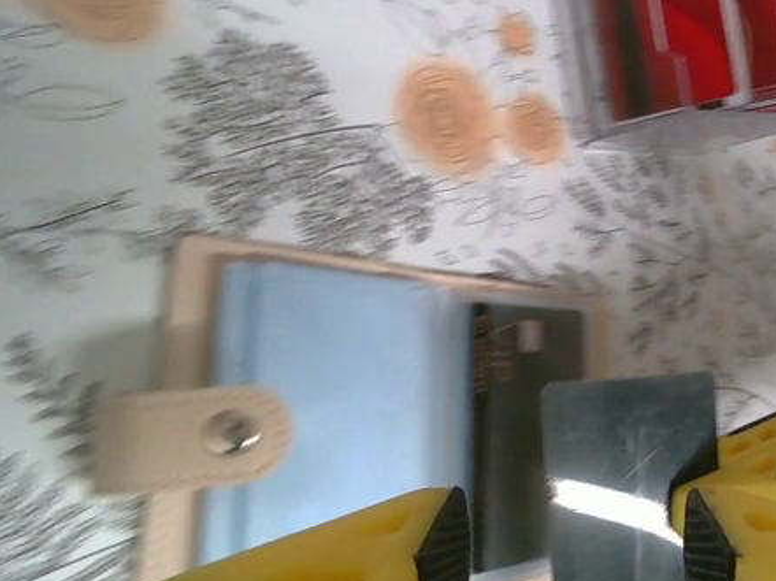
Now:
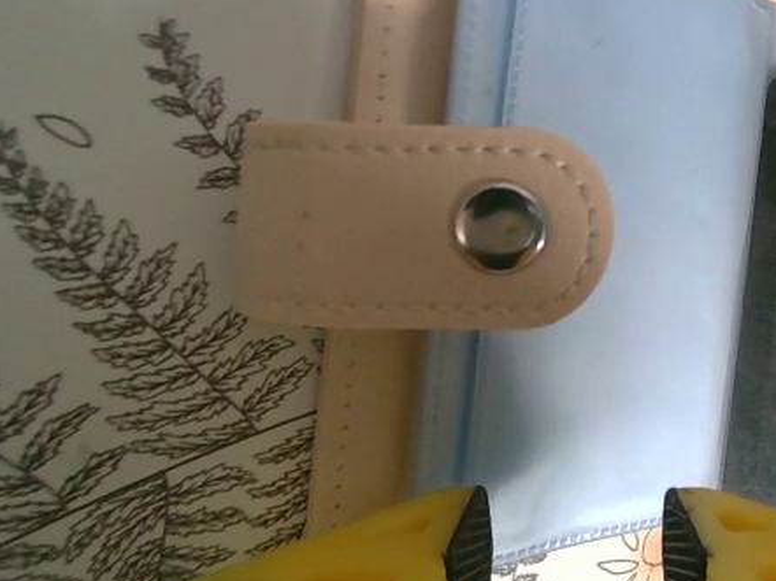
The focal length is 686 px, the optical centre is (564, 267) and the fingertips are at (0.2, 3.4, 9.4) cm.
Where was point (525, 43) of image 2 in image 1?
[261, 334]
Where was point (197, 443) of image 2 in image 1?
[24, 575]
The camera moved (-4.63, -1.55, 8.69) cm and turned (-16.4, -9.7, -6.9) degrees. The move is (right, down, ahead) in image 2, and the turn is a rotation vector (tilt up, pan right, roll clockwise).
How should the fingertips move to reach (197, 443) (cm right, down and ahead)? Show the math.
Same point in image 1: (24, 575)
Lens distortion: small
Corrected for the turn = (24, 575) rotated by (16.4, 9.7, 6.9) degrees = (202, 293)
Parallax in y = 293 - 443 = -150 px
Pixels from centre = 293 - 267 = 26 px
Depth = (focal length · move down - pixels from centre · move ahead) / parallax = (686 · (-1.55) - 26 · 8.69) / (-150) = (-1063.3 - 225.94) / (-150) = -1289.24 / (-150) = 8.6 cm
Right of the camera = (x - centre x) · depth / focal length = (197 - 564) · 8.6 / 686 = -4.6 cm
Down from the camera = (y - centre y) · depth / focal length = (443 - 267) · 8.6 / 686 = 2.2 cm
Offset = (right, down, depth) - fingertips = (-4.6, 2.2, 8.6) - (0.2, 3.4, 9.4) = (-4.8, -1.2, -0.8) cm
If I closed now, would that point be between the fingertips? maybe
